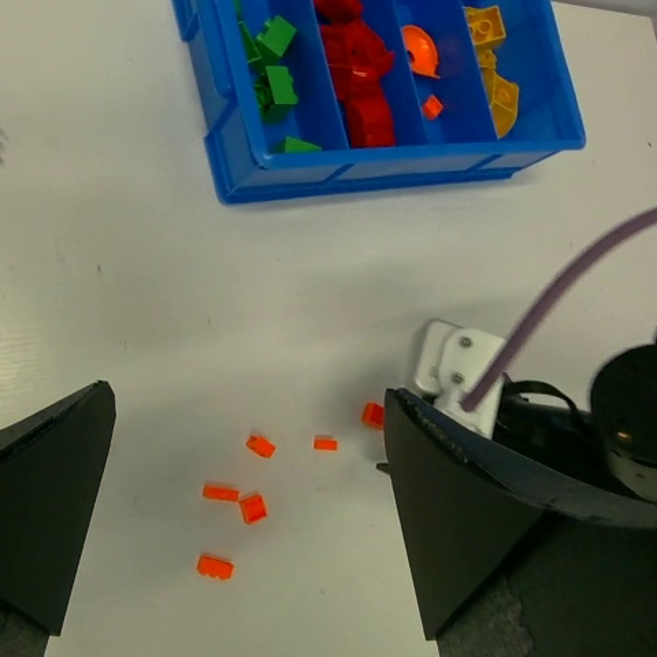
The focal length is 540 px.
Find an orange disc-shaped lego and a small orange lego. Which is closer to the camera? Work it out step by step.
Orange disc-shaped lego: at (420, 47), depth ~ 50.1 cm
Small orange lego: at (210, 567), depth ~ 37.2 cm
Depths: 37.2 < 50.1
Closer: small orange lego
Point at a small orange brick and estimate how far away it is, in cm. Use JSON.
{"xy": [252, 507], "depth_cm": 39.2}
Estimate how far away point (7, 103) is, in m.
0.36
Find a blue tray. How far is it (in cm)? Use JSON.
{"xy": [456, 147], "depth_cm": 41.6}
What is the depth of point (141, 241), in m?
0.39
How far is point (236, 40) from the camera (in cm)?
34.4
